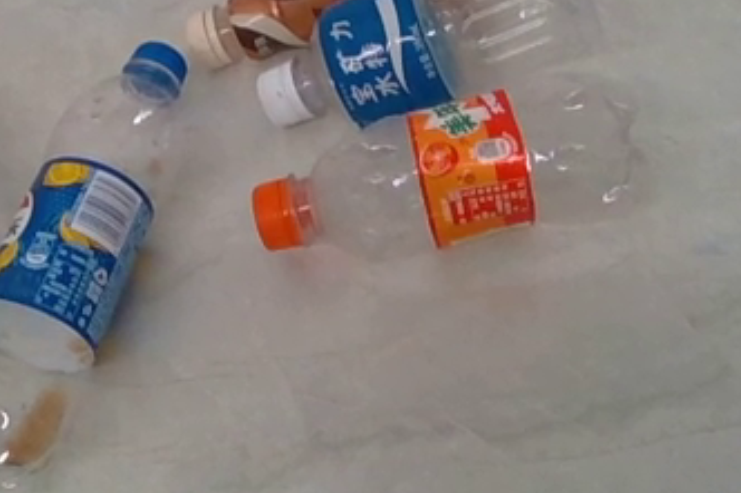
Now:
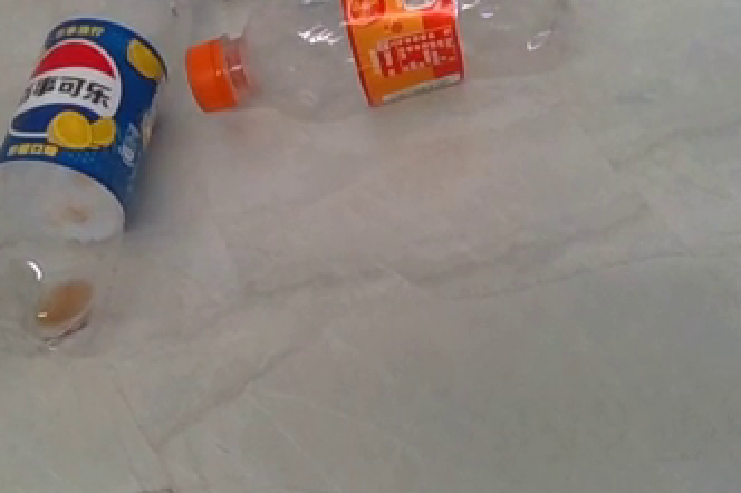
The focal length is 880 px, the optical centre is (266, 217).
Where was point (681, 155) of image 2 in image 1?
out of view
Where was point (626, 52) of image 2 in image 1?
[698, 200]
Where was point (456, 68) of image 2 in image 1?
[528, 216]
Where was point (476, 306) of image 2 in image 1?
[554, 471]
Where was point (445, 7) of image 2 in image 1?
[518, 159]
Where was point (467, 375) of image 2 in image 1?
out of view
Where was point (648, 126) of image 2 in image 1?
[725, 280]
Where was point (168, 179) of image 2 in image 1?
[230, 316]
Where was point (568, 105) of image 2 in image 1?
[641, 255]
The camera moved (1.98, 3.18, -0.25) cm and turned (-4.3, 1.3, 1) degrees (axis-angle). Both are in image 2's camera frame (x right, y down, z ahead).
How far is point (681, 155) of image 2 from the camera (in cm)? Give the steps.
Match in image 1: out of view, so can't triangulate
Estimated depth ≈ 33.1 cm
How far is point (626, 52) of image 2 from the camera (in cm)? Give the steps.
Match in image 1: (698, 200)
Lens distortion: small
With the camera's turn undone = (698, 200) rotated by (4.3, -1.3, -1) degrees = (674, 127)
Shift in y = 127 - 52 = 75 px
Pixels from centre = 127 - 217 = -90 px
Depth = (focal length * move down - pixels from centre * move ahead) / shift = (880 * 3.18 - (-90) * (-0.25)) / 75 = (2798.4 - 22.5) / 75 = 2775.9 / 75 = 37.0 cm
